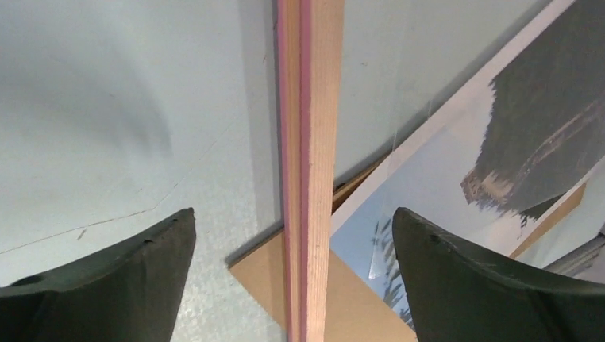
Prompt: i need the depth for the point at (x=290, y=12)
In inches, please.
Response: Estimated at 5.3 inches.

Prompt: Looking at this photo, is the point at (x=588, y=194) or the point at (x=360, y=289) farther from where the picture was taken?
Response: The point at (x=588, y=194).

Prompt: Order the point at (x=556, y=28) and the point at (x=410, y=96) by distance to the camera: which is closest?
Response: The point at (x=410, y=96), by the look of it.

